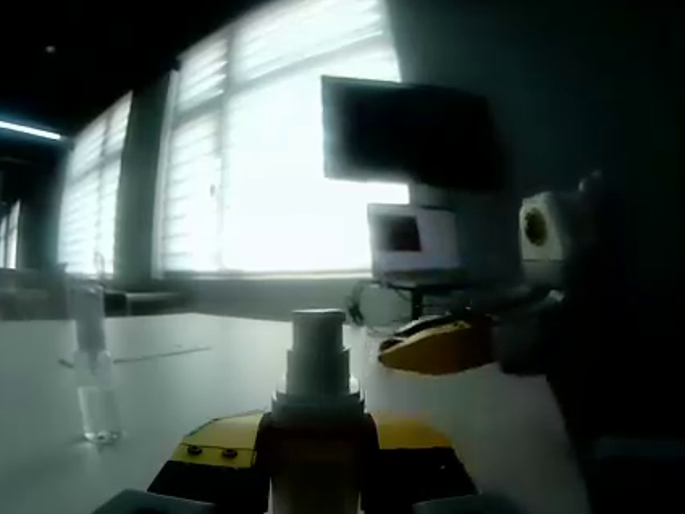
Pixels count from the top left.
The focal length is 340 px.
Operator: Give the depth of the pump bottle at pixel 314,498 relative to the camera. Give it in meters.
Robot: 0.088 m.
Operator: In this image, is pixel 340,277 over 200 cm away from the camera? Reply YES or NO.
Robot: NO.
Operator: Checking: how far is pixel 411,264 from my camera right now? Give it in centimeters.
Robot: 107.9 cm.
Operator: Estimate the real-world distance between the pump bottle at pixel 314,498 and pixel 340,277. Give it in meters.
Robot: 1.428 m.
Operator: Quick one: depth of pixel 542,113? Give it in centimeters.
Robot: 105.4 cm.
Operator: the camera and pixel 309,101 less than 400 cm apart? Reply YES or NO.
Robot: YES.
